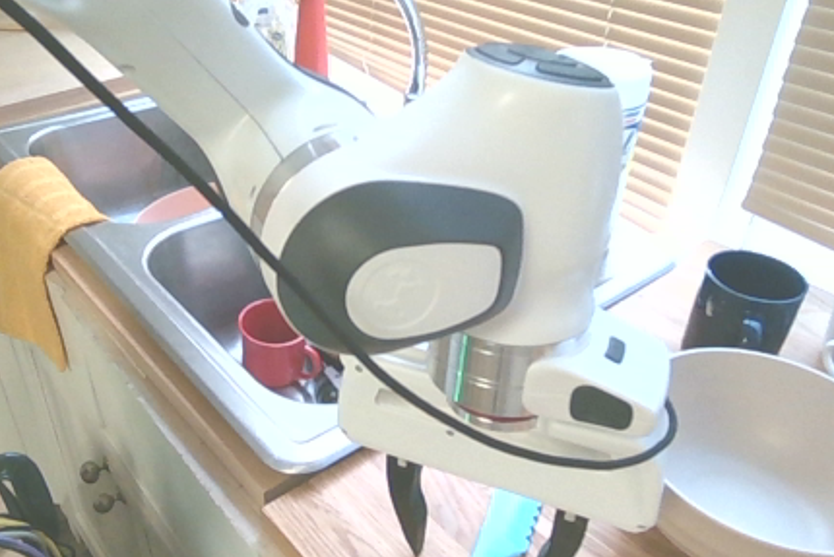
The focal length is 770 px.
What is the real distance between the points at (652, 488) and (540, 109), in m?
0.213
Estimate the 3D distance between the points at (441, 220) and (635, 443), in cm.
17.2
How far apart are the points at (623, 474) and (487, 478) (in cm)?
8.0
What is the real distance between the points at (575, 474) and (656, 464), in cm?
4.8
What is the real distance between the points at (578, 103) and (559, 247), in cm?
6.4
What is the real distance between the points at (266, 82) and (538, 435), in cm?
24.2
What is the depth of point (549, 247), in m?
0.346
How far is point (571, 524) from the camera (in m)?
0.458
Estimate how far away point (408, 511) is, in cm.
51.8
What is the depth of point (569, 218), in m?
0.341
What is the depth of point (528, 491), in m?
0.451
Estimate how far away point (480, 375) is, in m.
0.393
